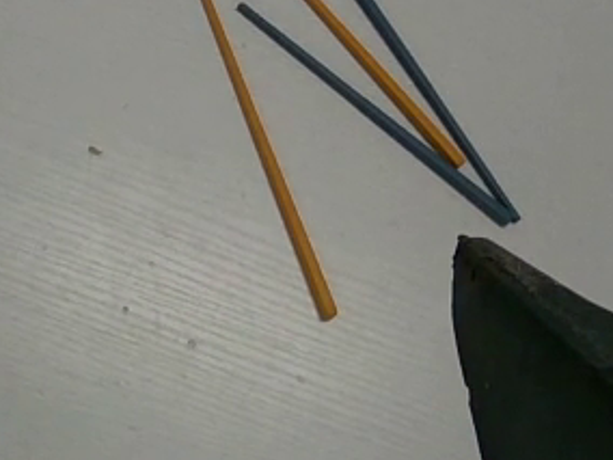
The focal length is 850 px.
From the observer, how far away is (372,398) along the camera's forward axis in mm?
415

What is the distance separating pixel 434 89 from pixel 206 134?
0.443 ft

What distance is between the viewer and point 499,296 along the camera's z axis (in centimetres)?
12.4

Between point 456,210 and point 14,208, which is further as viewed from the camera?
point 456,210

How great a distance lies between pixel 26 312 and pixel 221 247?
96 millimetres

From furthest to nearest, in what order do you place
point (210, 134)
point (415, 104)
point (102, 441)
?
point (415, 104), point (210, 134), point (102, 441)

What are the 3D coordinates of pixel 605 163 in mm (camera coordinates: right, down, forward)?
(170, -39, 494)

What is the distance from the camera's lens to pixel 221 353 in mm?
401

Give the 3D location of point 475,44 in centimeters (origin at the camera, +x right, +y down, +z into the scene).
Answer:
(9.8, -10.9, 49.4)

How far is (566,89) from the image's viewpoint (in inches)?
19.79

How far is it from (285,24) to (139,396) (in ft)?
0.699

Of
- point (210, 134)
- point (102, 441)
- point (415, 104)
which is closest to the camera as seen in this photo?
point (102, 441)

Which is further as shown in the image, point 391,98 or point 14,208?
point 391,98

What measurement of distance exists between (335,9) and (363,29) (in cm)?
1.9

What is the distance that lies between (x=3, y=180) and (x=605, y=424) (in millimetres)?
354

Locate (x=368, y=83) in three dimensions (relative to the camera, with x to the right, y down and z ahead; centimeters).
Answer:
(3.4, -8.1, 46.6)

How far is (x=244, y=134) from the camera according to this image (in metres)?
0.436

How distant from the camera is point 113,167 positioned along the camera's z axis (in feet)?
1.348

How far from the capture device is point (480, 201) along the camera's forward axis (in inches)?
18.16

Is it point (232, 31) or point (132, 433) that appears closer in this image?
point (132, 433)

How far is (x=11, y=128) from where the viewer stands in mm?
402

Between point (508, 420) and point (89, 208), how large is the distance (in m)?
0.312

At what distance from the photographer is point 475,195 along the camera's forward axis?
46.1 centimetres
